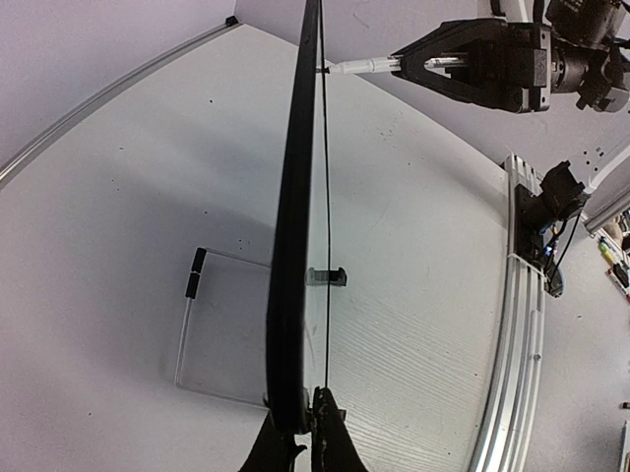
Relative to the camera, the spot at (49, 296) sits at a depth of 11.2 inches.
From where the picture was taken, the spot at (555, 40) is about 7.7 inches away.
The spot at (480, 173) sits 24.0 inches from the camera.
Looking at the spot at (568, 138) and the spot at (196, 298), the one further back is the spot at (568, 138).
